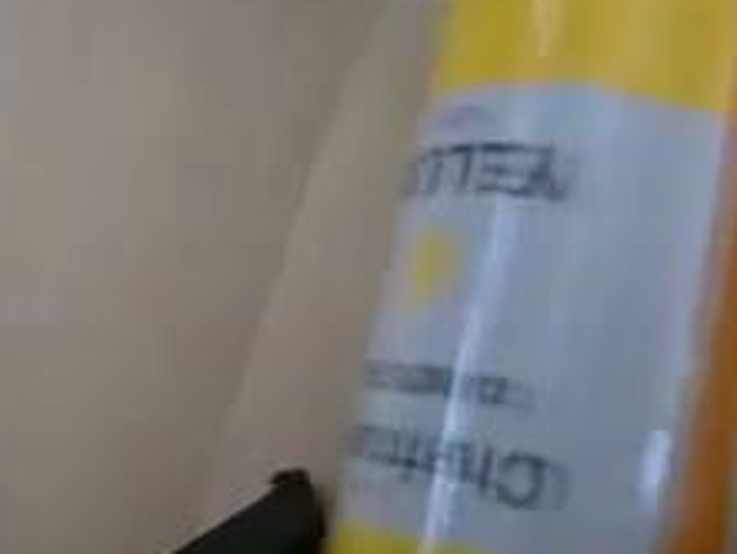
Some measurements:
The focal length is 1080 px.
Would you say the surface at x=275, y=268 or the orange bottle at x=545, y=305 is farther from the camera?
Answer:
the surface at x=275, y=268
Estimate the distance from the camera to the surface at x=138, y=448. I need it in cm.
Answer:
11.1cm
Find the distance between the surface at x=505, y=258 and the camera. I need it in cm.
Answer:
8.3cm
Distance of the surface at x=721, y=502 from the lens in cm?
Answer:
8.4cm
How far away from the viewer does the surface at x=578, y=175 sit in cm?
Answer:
8.3cm
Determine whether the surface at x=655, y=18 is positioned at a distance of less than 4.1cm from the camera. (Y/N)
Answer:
N
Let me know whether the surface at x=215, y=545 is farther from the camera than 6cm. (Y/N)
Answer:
Y
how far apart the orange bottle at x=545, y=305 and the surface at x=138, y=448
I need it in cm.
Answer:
5.0cm
